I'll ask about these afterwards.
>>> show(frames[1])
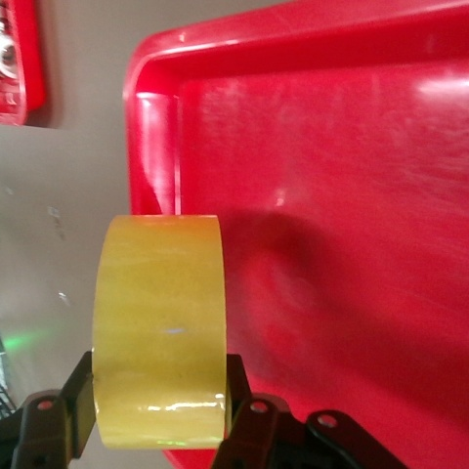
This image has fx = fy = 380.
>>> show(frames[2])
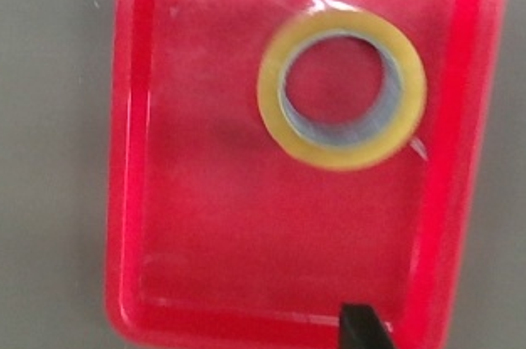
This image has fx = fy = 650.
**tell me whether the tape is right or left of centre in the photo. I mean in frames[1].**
Left

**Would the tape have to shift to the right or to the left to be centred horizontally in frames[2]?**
Left

